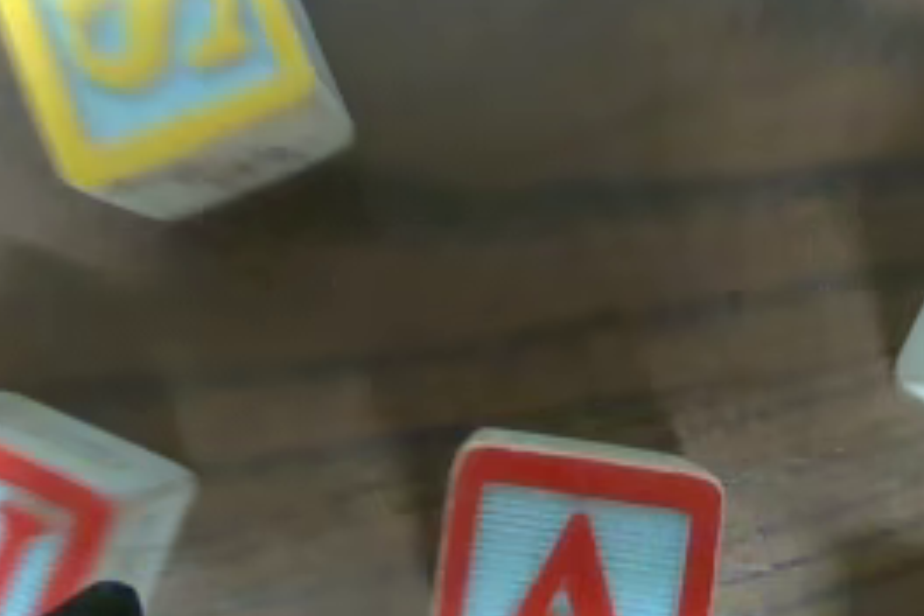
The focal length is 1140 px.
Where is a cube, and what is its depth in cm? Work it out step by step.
Location: (582, 523)
Opposite edges: (440, 572), (708, 606)
Size in the image = √((708 − 440)² + (606 − 572)²) = 270 px
Real size ≈ 2.9 cm
Distance from the camera = focal length × real size ÷ size in the image = 1140 × 2.9 ÷ 270 = 12.2 cm
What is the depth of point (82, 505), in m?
0.121
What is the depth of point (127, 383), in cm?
15.3
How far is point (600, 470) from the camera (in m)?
0.122
